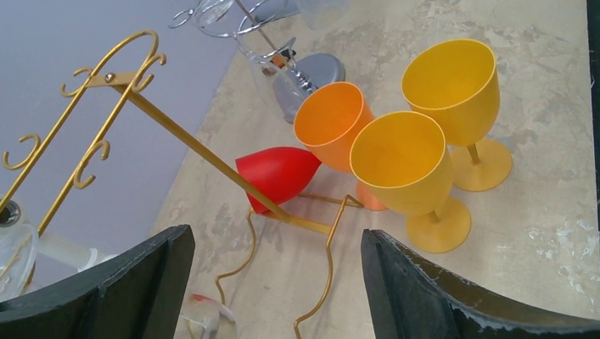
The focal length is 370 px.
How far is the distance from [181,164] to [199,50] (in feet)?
0.89

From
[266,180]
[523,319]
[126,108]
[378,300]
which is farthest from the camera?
[126,108]

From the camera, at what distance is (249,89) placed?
2.638 feet

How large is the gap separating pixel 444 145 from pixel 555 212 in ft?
0.60

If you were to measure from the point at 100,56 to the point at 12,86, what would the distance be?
156mm

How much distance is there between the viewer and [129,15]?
70.8 centimetres

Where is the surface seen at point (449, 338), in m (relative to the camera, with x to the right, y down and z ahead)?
(0.028, 0.031, 0.067)

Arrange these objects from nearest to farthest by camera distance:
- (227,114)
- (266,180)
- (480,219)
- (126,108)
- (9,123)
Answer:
(480,219) < (266,180) < (9,123) < (126,108) < (227,114)

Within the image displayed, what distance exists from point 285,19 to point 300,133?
0.58 m

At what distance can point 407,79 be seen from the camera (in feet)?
1.19

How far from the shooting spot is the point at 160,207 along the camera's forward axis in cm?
74.9

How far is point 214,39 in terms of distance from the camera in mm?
878

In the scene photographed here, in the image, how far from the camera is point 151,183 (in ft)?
2.41

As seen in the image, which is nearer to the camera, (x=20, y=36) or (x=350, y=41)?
(x=20, y=36)

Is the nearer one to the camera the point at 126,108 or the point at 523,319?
the point at 523,319

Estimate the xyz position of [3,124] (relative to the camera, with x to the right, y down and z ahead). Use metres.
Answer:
(-0.450, -0.069, 0.542)

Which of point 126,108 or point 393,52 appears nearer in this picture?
point 393,52

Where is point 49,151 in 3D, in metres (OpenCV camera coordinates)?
(-0.413, -0.030, 0.590)

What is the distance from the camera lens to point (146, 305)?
101mm

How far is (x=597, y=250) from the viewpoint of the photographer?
0.34m

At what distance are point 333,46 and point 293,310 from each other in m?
0.51

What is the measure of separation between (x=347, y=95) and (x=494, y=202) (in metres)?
0.21

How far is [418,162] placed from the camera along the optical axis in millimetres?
369
